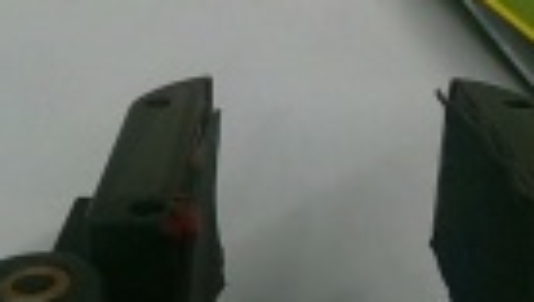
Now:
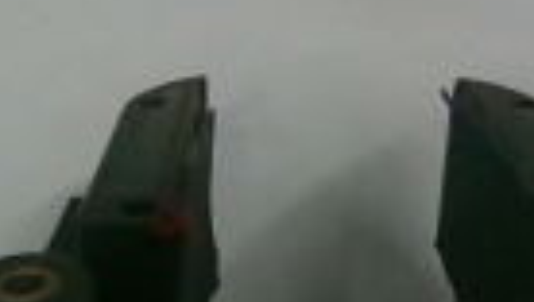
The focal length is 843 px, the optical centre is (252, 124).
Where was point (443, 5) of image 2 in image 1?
[381, 32]
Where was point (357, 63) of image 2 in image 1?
[308, 84]
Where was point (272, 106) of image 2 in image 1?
[235, 121]
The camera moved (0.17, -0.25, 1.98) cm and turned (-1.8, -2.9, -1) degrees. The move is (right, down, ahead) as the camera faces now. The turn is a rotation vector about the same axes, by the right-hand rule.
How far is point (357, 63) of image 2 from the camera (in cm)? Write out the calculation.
Same point in image 1: (308, 84)
Lens distortion: small
Without the rotation = (308, 84) rotated by (1.8, 2.9, 1) degrees = (352, 59)
Shift in x = 352 - 357 = -5 px, too small to triangulate
Depth: about 13.7 cm
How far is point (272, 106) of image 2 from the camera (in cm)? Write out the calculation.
Same point in image 1: (235, 121)
Lens distortion: small
Without the rotation = (235, 121) rotated by (1.8, 2.9, 1) degrees = (278, 95)
Shift in y = 95 - 106 = -11 px
Pixels from centre = 95 - 124 = -29 px
Depth = (focal length * move down - pixels from centre * move ahead) / shift = (843 * (-0.25) - (-29) * 1.98) / (-11) = (-210.75 - (-57.42)) / (-11) = -153.33 / (-11) = 13.9 cm
